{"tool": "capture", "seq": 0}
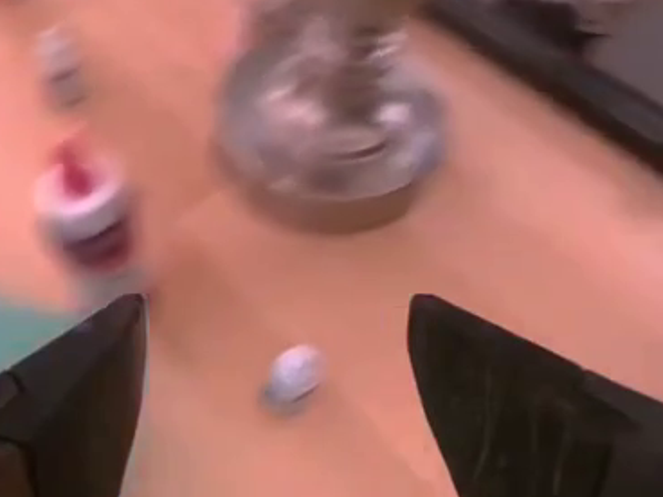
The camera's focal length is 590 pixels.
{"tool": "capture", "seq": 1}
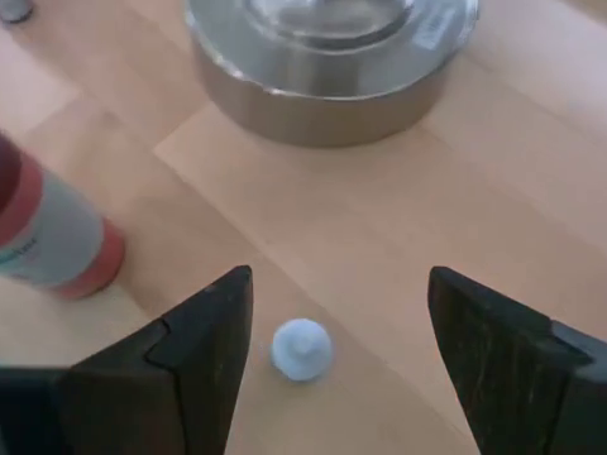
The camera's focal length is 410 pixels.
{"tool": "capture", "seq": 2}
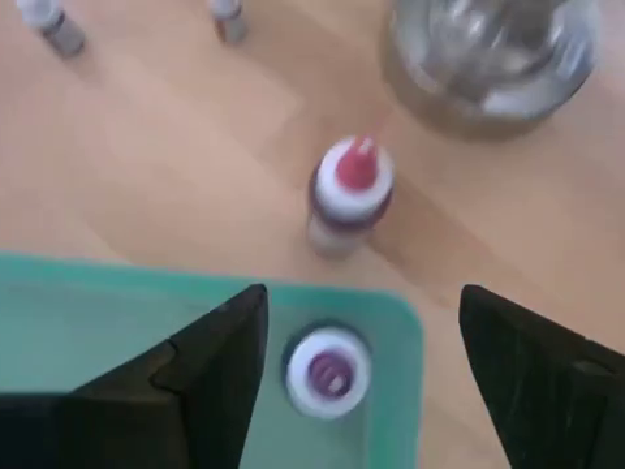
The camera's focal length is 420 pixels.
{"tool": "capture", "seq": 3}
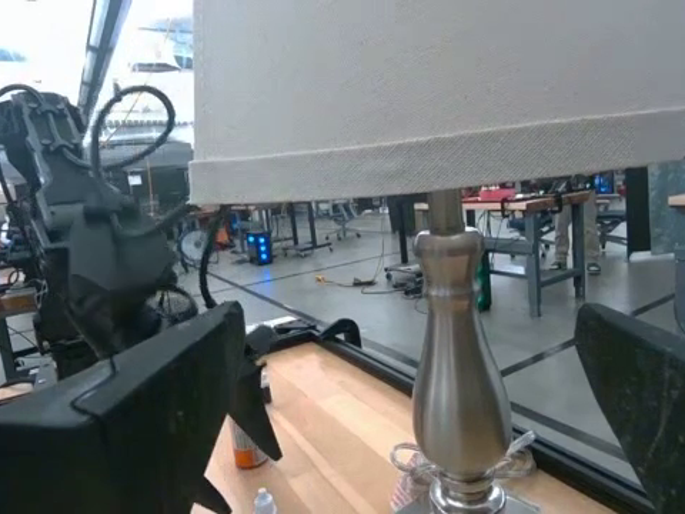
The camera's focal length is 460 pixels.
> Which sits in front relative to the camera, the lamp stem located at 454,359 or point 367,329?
The lamp stem located at 454,359
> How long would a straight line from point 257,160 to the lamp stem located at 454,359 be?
0.164 m
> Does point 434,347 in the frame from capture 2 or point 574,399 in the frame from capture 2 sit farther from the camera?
Point 434,347 in the frame from capture 2
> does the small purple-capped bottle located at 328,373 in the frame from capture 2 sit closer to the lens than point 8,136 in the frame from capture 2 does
Yes
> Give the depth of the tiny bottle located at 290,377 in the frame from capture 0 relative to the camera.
0.237 m
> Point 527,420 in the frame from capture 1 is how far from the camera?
0.068 m
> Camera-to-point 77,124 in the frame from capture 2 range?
0.261 m
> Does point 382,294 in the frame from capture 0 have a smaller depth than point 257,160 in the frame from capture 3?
No
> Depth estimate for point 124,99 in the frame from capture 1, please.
0.195 m
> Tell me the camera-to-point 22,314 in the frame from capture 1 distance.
0.156 m
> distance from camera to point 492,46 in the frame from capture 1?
0.211 m
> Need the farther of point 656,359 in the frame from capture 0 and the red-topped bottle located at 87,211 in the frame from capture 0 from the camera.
Point 656,359 in the frame from capture 0
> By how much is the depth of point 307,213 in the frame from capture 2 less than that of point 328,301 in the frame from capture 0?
0.050 m
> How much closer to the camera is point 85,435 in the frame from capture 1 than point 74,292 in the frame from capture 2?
0.199 m
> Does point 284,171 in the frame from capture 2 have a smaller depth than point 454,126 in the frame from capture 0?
Yes
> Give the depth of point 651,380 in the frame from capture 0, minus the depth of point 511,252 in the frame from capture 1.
0.142 m
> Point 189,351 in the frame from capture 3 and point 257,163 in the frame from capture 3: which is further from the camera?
Point 257,163 in the frame from capture 3
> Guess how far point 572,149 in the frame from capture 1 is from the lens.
0.190 m
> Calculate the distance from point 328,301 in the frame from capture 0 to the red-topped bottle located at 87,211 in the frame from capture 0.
0.142 m
